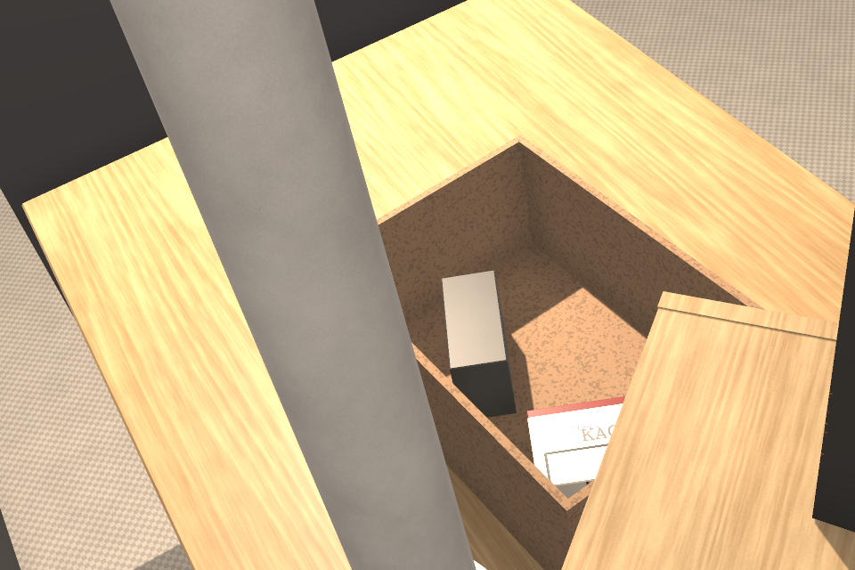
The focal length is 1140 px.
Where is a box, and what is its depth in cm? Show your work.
Location: (478, 342)
Opposite edges: (448, 350), (506, 341)
Size in the image = sqrt((506 - 448)^2 + (350 - 341)^2) = 59 px
True size: about 4.4 cm
Depth = focal length * true size / size in the image = 1140 * 4.4 / 59 = 85.0 cm
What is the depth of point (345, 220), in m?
0.393
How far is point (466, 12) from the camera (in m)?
1.291
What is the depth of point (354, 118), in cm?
118.8
